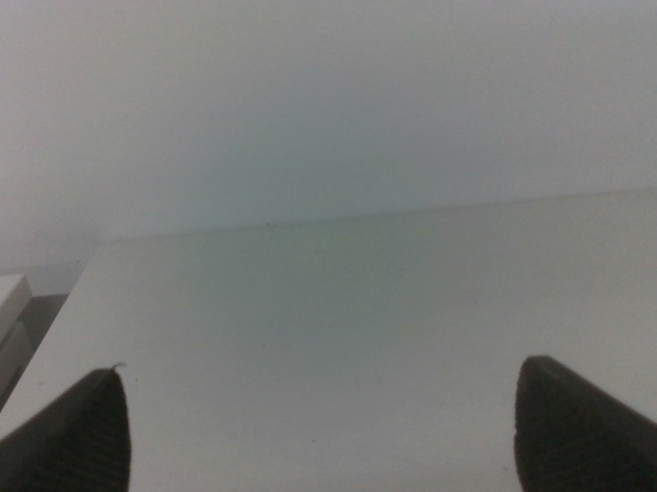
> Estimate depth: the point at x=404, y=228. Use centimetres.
62.2cm
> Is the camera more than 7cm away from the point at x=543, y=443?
Yes
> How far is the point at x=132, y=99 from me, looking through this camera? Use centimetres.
58.1cm
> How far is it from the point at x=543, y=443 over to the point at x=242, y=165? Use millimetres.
535mm
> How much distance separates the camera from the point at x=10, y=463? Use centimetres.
8.3cm
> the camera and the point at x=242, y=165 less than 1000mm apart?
Yes
